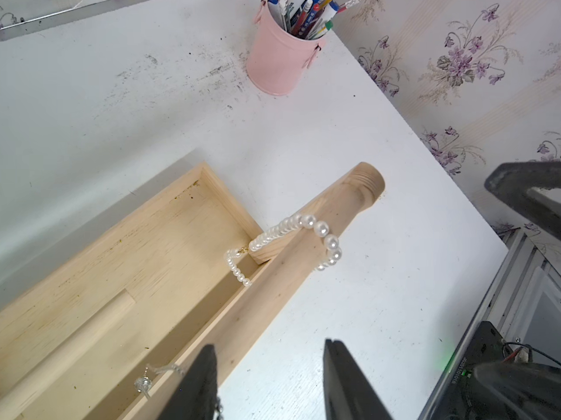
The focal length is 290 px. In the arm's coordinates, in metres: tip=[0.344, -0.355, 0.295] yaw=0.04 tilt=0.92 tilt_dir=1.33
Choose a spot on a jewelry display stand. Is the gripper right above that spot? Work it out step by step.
Jewelry display stand: at (29, 388)
Going straight down, the gripper lands at: (247, 347)
Offset right in the image: about -0.106 m
Offset up in the image: about -0.023 m
Image right, in the arm's axes = (cos(yaw), sin(yaw)) = (cos(0.04), sin(0.04)) = (0.999, 0.040)
Image up, in the arm's axes = (-sin(yaw), cos(yaw)) = (-0.040, 0.999)
Move = offset right * image right + offset up * image up = -0.106 * (0.999, 0.040) + (-0.023) * (-0.040, 0.999) = (-0.105, -0.027) m
New position = tip + move = (0.344, -0.355) + (-0.105, -0.027) = (0.239, -0.382) m
Length of the move = sqrt((-0.105)^2 + (-0.027)^2) = 0.108 m
Lined up (within 0.02 m)? 0.108 >= 0.02, so no
